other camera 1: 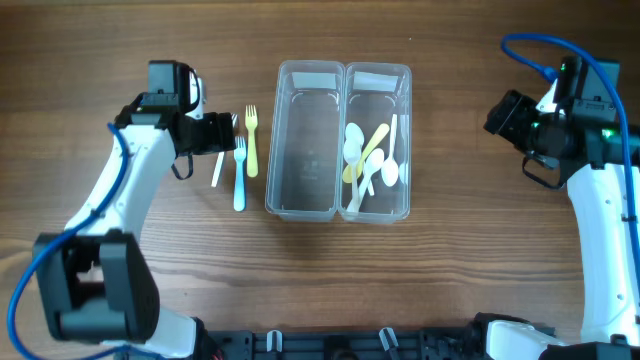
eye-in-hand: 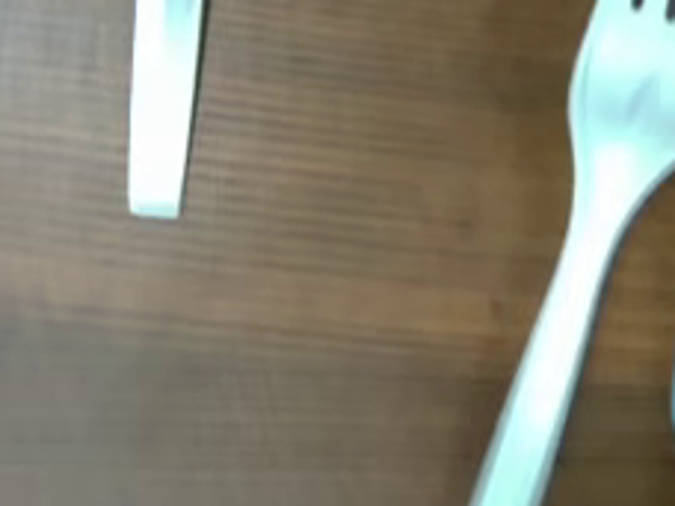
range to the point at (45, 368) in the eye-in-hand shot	19 cm.
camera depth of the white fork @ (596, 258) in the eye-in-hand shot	17 cm.
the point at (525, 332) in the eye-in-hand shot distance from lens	18 cm.
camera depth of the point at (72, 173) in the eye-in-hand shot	19 cm.
